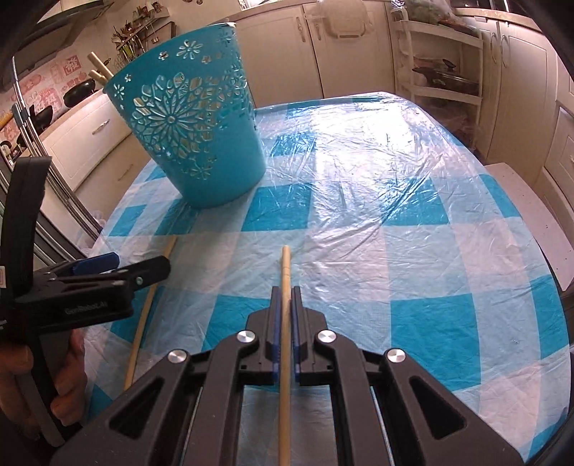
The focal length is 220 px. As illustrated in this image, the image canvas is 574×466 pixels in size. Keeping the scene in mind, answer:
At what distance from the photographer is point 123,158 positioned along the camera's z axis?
1.004 meters

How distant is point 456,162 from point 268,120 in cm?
29.7

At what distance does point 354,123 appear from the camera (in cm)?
27.0

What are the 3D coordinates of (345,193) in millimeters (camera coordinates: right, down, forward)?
(52, -44, 190)

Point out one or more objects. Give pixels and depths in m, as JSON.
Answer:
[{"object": "table", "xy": [413, 201], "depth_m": 0.166}, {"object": "white shelf rack", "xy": [445, 93], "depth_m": 0.590}]

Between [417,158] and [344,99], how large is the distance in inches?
8.77

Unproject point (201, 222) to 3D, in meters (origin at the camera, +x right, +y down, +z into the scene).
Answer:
(-0.087, -0.021, 0.213)

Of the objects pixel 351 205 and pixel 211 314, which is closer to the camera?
pixel 211 314

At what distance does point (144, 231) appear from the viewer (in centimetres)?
23.1

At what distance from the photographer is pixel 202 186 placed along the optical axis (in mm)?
201

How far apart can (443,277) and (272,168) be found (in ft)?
0.666

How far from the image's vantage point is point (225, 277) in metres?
0.165

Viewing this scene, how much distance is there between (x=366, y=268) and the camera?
142 mm

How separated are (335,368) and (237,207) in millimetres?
182

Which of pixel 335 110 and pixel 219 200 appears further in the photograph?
pixel 335 110

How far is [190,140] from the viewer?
160 millimetres

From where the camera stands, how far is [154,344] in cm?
13.9

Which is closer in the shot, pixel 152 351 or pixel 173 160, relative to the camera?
pixel 152 351
